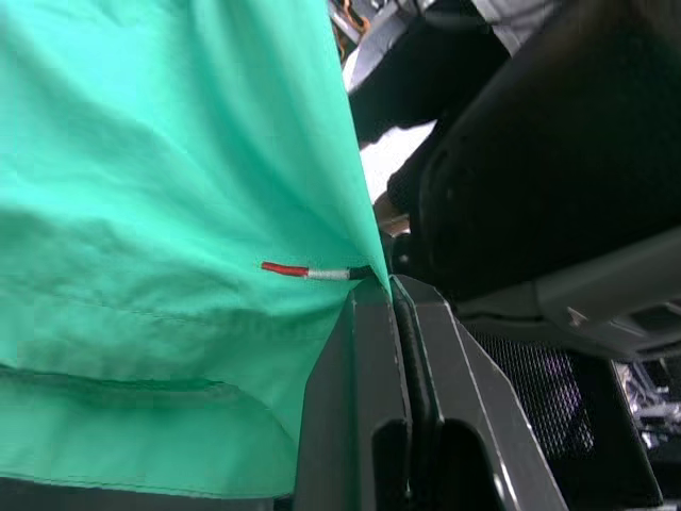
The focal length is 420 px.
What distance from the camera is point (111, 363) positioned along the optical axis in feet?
0.330

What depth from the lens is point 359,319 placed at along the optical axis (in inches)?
2.92

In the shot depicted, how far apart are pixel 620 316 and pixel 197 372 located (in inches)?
8.90

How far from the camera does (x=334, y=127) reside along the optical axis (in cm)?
8.9

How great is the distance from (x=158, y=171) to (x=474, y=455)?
0.318 feet

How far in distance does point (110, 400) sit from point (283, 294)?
53 mm

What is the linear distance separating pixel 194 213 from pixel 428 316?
0.220 ft

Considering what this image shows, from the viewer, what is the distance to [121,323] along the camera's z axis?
99 mm

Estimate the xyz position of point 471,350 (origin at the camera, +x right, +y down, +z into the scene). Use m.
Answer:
(0.022, 0.016, 0.069)

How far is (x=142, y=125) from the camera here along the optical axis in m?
0.110

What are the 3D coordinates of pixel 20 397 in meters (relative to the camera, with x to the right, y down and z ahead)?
(-0.077, 0.034, 0.099)

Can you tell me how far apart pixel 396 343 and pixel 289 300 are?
0.133 ft

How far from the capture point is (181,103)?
120mm

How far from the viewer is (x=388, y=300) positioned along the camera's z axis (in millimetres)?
80

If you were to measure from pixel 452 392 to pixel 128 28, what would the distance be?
139 millimetres

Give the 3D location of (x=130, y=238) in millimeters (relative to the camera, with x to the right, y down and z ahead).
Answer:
(-49, -4, 97)

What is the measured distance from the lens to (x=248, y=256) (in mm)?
108

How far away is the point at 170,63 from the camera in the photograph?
0.408 feet
